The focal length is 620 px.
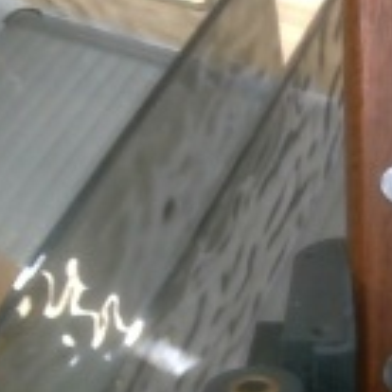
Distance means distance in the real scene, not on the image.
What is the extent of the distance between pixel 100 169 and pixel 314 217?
0.318ft

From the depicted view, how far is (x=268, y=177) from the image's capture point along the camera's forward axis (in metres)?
0.190

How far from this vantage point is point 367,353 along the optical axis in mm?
85

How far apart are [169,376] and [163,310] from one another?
24 mm

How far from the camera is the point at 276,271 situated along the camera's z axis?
22.3 cm

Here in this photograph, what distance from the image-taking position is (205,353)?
18.7 cm

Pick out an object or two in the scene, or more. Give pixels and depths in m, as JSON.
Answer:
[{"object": "handle", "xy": [390, 120], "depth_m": 0.087}]

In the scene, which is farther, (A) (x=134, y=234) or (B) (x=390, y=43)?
(A) (x=134, y=234)

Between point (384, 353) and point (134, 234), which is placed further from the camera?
point (134, 234)

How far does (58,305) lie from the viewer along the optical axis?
0.173 m

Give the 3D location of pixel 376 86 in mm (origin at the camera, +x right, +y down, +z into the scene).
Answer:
(26, -16, 88)

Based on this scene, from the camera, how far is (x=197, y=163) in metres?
0.221

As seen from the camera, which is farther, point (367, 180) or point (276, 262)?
point (276, 262)

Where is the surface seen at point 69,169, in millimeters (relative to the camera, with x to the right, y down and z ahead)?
(-51, -11, 277)

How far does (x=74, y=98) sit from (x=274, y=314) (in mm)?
141

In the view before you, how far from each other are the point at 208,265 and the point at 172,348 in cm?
2.4

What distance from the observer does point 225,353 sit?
0.201 m

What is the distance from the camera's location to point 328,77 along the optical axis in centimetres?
21.3
